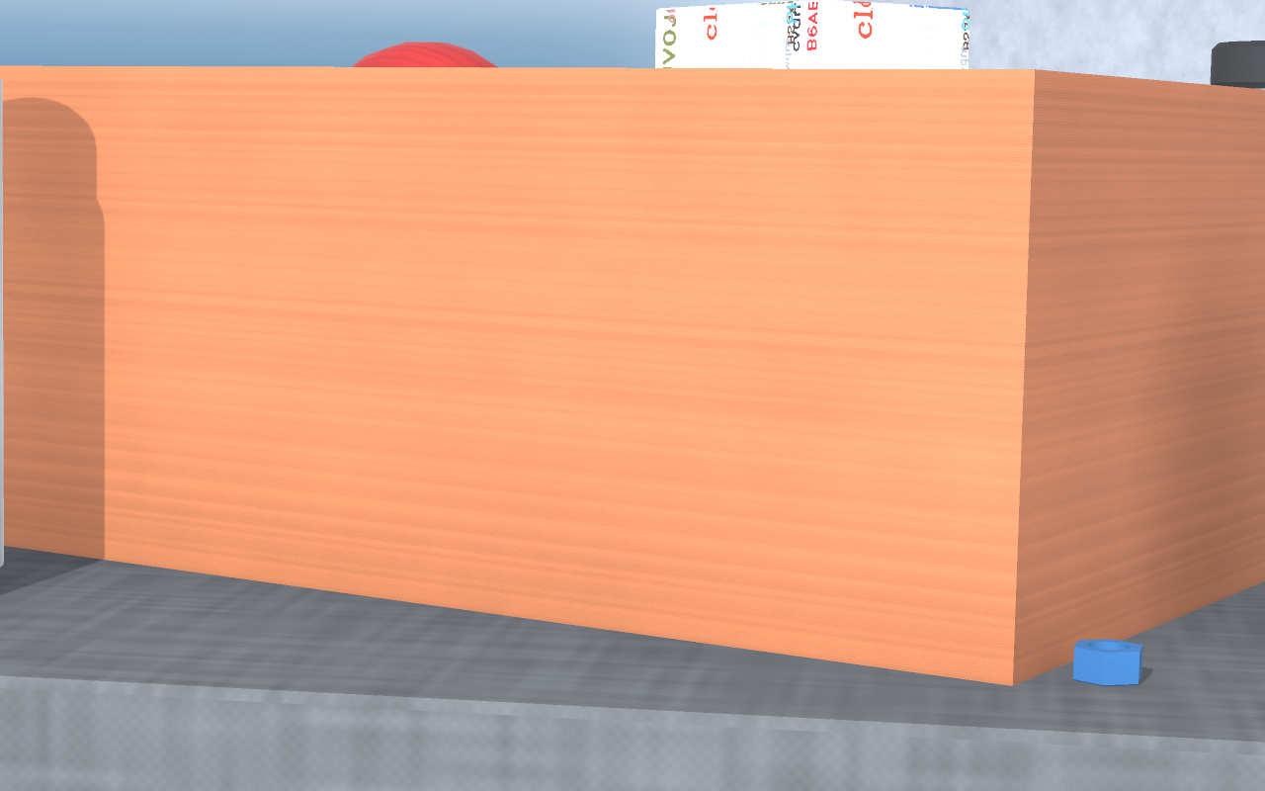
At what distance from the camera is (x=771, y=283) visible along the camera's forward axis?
52.7 centimetres

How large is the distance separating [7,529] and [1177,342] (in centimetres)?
29.2

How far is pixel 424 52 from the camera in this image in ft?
2.482

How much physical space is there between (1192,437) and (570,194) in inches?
6.02

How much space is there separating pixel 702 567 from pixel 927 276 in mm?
81

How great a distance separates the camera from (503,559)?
1.861 ft

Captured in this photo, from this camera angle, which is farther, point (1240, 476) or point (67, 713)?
point (1240, 476)

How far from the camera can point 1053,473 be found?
515 mm

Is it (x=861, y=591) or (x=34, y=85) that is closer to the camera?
(x=861, y=591)

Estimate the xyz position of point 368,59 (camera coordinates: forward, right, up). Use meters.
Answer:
(0.763, -0.078, 0.099)

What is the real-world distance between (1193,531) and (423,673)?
190 millimetres

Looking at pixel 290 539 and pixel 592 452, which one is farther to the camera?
pixel 290 539

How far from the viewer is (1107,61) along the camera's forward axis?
17.751ft

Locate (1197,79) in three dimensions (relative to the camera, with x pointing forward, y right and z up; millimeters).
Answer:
(5204, 1142, 639)

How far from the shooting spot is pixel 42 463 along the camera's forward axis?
2.098 feet

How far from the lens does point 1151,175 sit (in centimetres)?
55.0

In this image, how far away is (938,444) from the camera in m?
0.509

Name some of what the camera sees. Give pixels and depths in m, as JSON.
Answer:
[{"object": "nut", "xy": [1108, 662], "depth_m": 0.505}]
